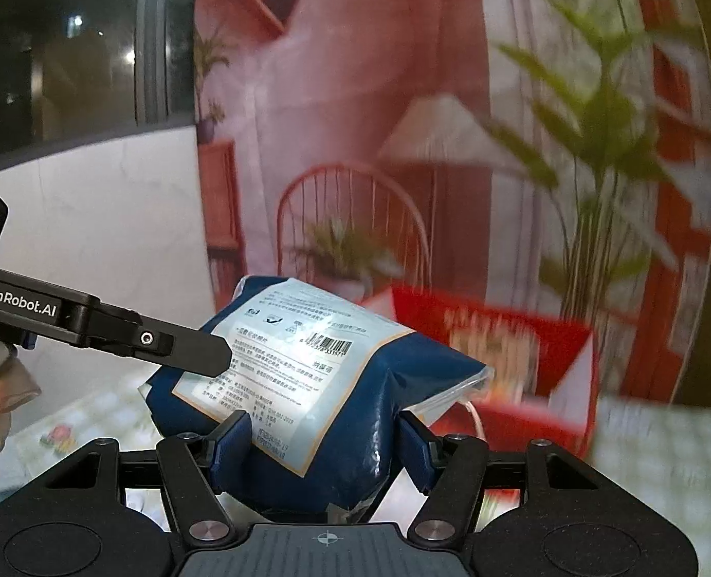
Prompt: I'd like the distance from the camera to the spot at (523,441). No need to be exact. Reply in plain English.
Response: 27 cm or so.

Prompt: Tell me the distance from the viewpoint to the spot at (373,290). No need to be exact. Reply in plain English.
Response: I'd estimate 83 cm.

Prompt: depth from camera for the spot at (407,189)
No need to be exact. Reply in plain English.
Response: About 72 cm from the camera.

